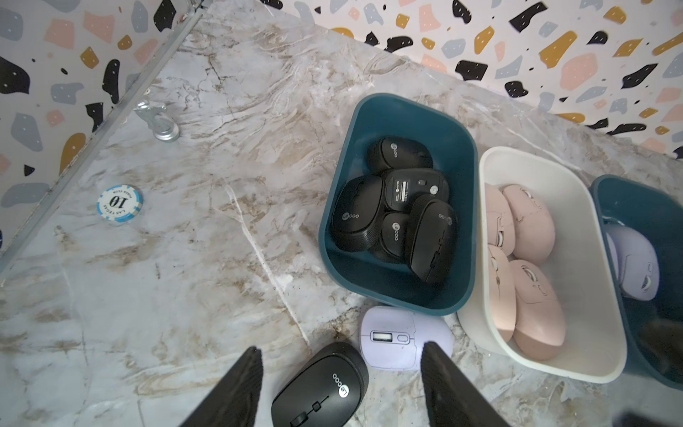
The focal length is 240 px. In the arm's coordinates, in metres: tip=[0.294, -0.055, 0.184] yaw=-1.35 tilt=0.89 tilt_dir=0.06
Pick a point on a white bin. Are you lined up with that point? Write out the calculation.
White bin: pixel (591, 356)
Where the gripper would land, going straight down: (305, 341)
Error right in the image ≈ 0.307 m
Error up in the image ≈ -0.015 m
Image right, in the arm's axes = (cos(yaw), sin(yaw)) = (cos(-1.35), sin(-1.35)) = (0.219, -0.976)
Image up, in the arm's axes = (-sin(yaw), cos(yaw)) = (0.976, 0.219)
Move = error right × image right + error up × image up = 0.307 × (0.219, -0.976) + (-0.015) × (0.976, 0.219) = (0.053, -0.303) m
Goal = tip + move = (0.294, -0.055) + (0.053, -0.303) = (0.347, -0.358) m
Distance to move = √(0.053² + (-0.303)²) = 0.308 m
Lined up (within 0.02 m)? 0.308 ≥ 0.02, so no
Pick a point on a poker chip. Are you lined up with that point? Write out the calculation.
Poker chip: pixel (119, 203)
Where the gripper would land, going straight down: (305, 341)
Error right in the image ≈ -0.212 m
Error up in the image ≈ 0.132 m
Image right, in the arm's axes = (cos(yaw), sin(yaw)) = (cos(-1.35), sin(-1.35)) = (0.219, -0.976)
Image up, in the arm's axes = (-sin(yaw), cos(yaw)) = (0.976, 0.219)
Move = error right × image right + error up × image up = -0.212 × (0.219, -0.976) + 0.132 × (0.976, 0.219) = (0.082, 0.236) m
Goal = tip + move = (0.294, -0.055) + (0.082, 0.236) = (0.376, 0.181) m
Distance to move = √(0.082² + 0.236²) = 0.250 m
Lined up (within 0.02 m)? 0.250 ≥ 0.02, so no
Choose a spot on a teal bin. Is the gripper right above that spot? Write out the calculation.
Teal bin: pixel (385, 114)
Where the gripper would land, going straight down: (305, 341)
Error right in the image ≈ 0.091 m
Error up in the image ≈ 0.263 m
Image right, in the arm's axes = (cos(yaw), sin(yaw)) = (cos(-1.35), sin(-1.35)) = (0.219, -0.976)
Image up, in the arm's axes = (-sin(yaw), cos(yaw)) = (0.976, 0.219)
Move = error right × image right + error up × image up = 0.091 × (0.219, -0.976) + 0.263 × (0.976, 0.219) = (0.277, -0.031) m
Goal = tip + move = (0.294, -0.055) + (0.277, -0.031) = (0.571, -0.086) m
Distance to move = √(0.277² + (-0.031)²) = 0.279 m
Lined up (within 0.02 m)? 0.279 ≥ 0.02, so no
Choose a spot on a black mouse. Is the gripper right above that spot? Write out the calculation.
Black mouse: pixel (395, 152)
Where the gripper would land, going straight down: (305, 341)
Error right in the image ≈ 0.106 m
Error up in the image ≈ 0.216 m
Image right, in the arm's axes = (cos(yaw), sin(yaw)) = (cos(-1.35), sin(-1.35)) = (0.219, -0.976)
Image up, in the arm's axes = (-sin(yaw), cos(yaw)) = (0.976, 0.219)
Move = error right × image right + error up × image up = 0.106 × (0.219, -0.976) + 0.216 × (0.976, 0.219) = (0.234, -0.056) m
Goal = tip + move = (0.294, -0.055) + (0.234, -0.056) = (0.528, -0.111) m
Distance to move = √(0.234² + (-0.056)²) = 0.241 m
Lined up (within 0.02 m)? 0.241 ≥ 0.02, so no
